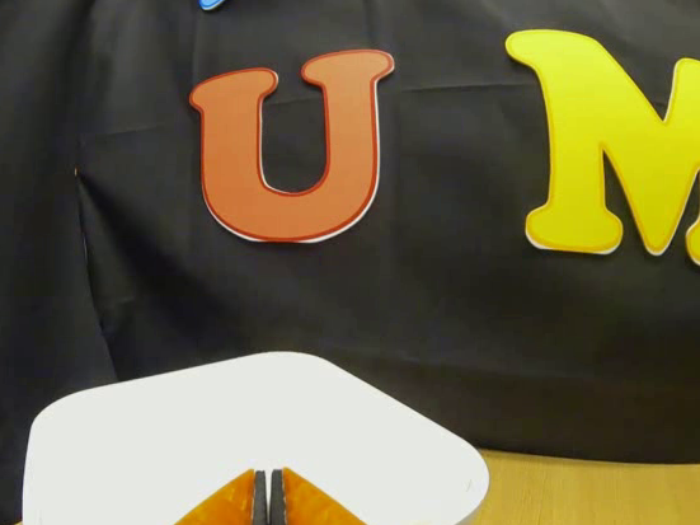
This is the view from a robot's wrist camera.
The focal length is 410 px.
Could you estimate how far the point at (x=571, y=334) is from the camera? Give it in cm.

Approximately 43 cm.

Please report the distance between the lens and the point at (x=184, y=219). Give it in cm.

Approximately 59 cm.

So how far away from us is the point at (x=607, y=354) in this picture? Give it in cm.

Approximately 41 cm.

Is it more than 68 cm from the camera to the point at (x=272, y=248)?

No.

